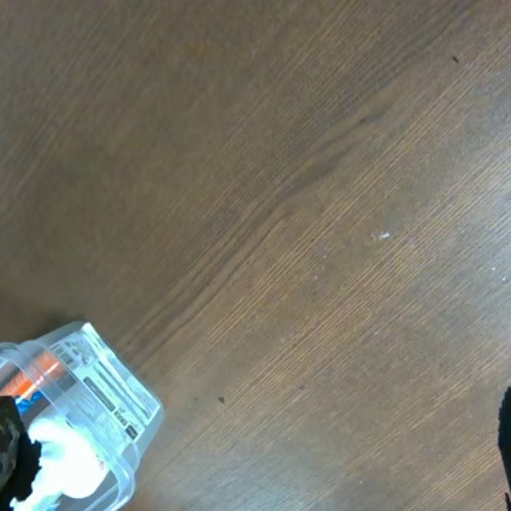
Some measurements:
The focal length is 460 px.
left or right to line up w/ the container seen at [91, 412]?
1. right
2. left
2. left
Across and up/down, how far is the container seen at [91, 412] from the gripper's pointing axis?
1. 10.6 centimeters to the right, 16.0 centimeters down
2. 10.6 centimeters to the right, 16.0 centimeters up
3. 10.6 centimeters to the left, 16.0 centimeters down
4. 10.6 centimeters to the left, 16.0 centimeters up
3. 10.6 centimeters to the left, 16.0 centimeters down
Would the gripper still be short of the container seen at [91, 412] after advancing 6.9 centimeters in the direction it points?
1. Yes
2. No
1. Yes
